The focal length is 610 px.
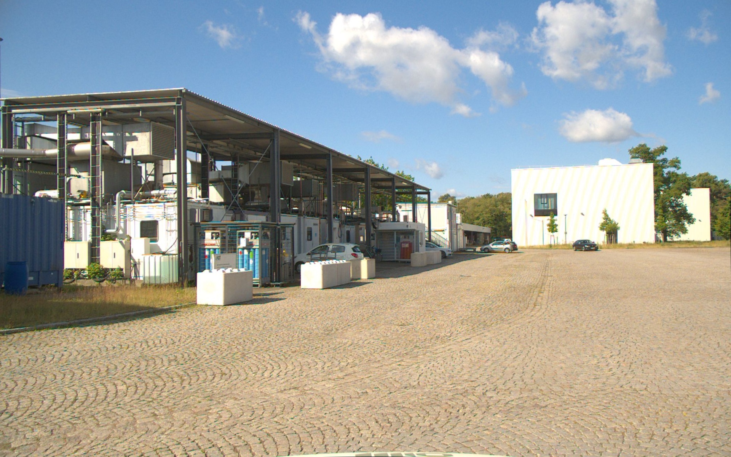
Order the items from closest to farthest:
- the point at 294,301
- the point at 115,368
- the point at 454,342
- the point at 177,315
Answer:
the point at 115,368 → the point at 454,342 → the point at 177,315 → the point at 294,301

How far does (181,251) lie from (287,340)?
522 inches

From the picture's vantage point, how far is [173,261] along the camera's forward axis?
2207cm

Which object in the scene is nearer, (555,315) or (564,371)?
(564,371)

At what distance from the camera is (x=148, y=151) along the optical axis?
23.8 meters

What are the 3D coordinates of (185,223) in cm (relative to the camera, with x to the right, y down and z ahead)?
(-677, -4, 2241)

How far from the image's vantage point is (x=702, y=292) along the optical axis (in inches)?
676

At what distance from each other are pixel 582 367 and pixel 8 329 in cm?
1009

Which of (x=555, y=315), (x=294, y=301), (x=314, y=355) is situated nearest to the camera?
(x=314, y=355)

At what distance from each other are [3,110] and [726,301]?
25978 mm

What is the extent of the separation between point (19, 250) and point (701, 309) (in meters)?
18.0

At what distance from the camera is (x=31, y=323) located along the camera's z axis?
12006 millimetres

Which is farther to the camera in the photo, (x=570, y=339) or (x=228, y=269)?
(x=228, y=269)

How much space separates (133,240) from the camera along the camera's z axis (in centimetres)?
2295

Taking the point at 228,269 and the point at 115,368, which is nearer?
the point at 115,368

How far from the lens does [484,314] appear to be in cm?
1388

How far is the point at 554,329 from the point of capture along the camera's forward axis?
423 inches

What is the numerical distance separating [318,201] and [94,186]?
23968mm

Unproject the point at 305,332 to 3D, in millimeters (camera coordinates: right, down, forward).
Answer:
(-1240, 1908, 11470)

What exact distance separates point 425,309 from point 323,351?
638 cm

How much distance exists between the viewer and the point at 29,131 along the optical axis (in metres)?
25.3

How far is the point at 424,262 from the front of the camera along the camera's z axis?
128 feet

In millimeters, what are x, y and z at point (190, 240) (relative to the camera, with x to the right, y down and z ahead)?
(-6814, 580, 23131)
